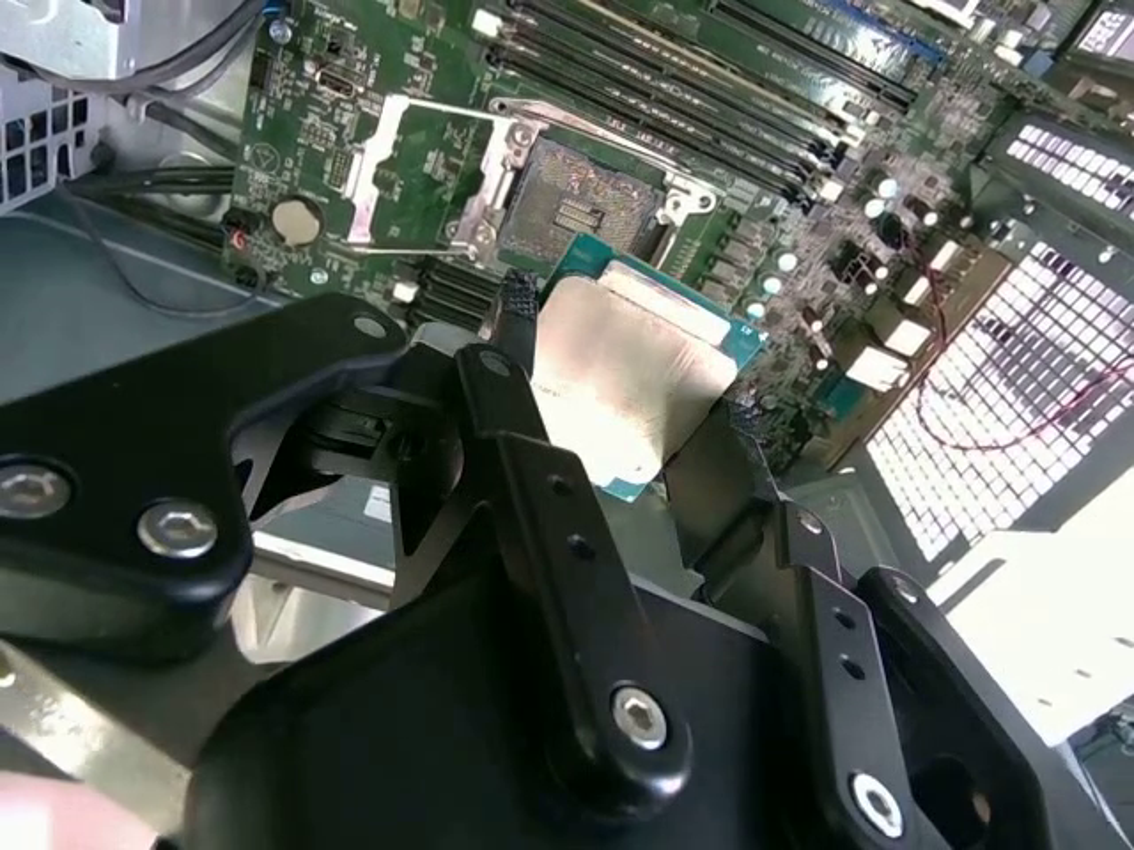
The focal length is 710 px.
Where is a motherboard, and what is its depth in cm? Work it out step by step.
Pixel: (776, 151)
Edges: (231, 234), (970, 234)
Size in the image = 970 − 231 = 739 px
Actual size ≈ 32.0 cm
Distance = focal length × actual size / size in the image = 710 × 32.0 / 739 = 30.7 cm
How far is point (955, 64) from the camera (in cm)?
26.6
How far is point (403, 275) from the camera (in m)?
0.315
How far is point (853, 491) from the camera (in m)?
0.316
